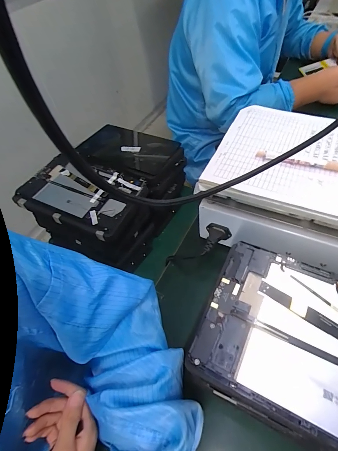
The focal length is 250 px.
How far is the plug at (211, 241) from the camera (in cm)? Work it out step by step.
Opposite edges: (165, 265), (223, 226)
Actual size ≈ 11.6 cm
Apparent size = √((223 − 165)² + (265 − 226)²) = 70 px
Distance from the camera = focal length × actual size ÷ apparent size = 250 × 11.6 ÷ 70 = 41.4 cm
